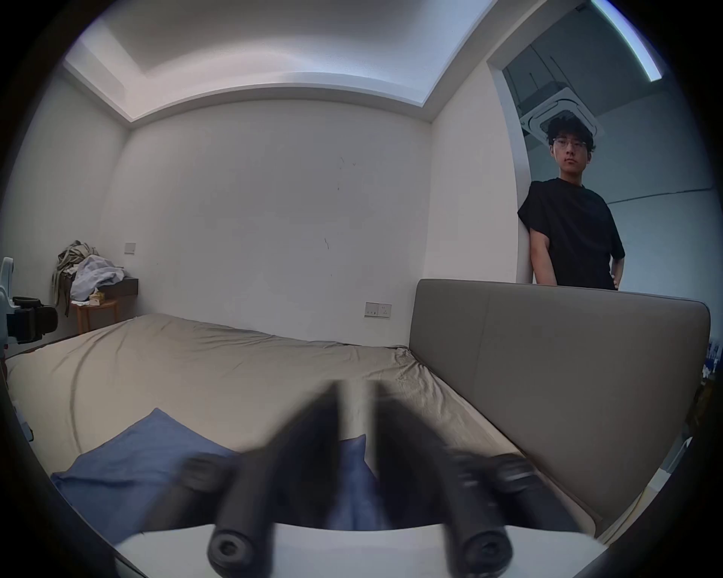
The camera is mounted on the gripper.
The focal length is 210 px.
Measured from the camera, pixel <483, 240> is 33.4in away.
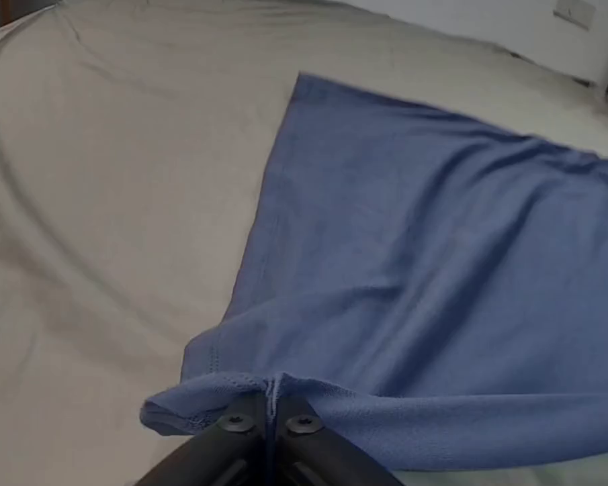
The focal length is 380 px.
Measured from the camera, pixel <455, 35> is 44.5in away.
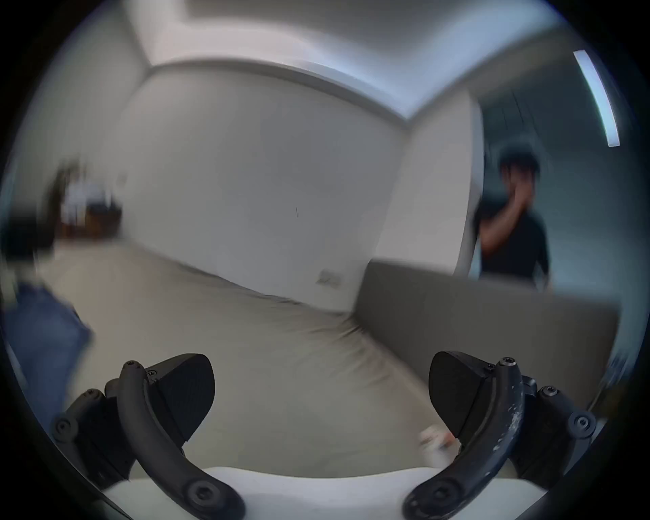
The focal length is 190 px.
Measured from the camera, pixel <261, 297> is 47.5in away.
